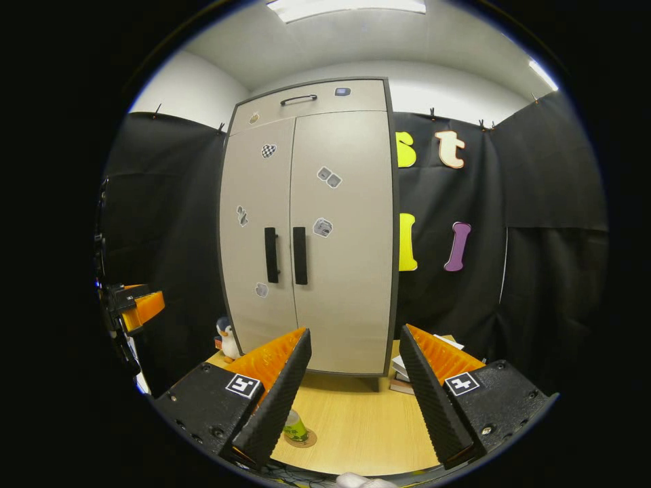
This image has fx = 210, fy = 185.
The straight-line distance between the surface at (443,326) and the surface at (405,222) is 71.0 cm.
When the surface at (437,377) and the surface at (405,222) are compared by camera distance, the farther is the surface at (405,222).
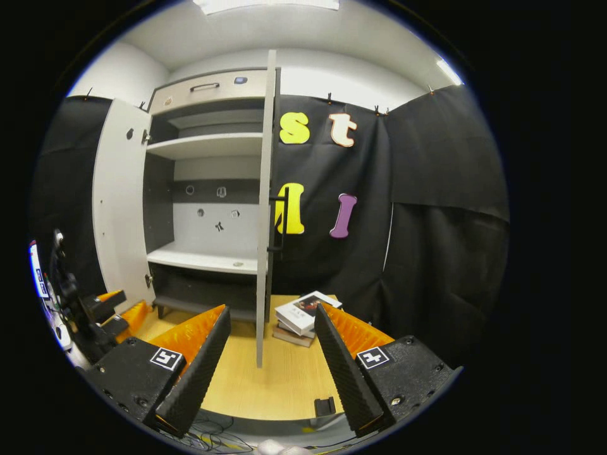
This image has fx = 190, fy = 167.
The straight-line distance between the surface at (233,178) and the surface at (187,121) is 36.9 cm.
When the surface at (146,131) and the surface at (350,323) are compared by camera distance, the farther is the surface at (146,131).
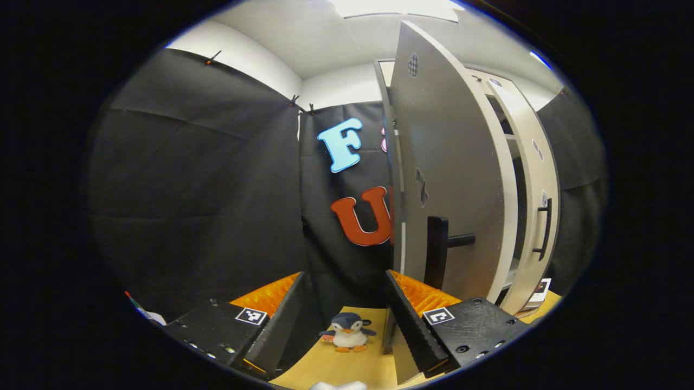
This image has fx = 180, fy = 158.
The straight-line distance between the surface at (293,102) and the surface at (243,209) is 76.5 cm.
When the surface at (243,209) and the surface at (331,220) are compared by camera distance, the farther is the surface at (331,220).
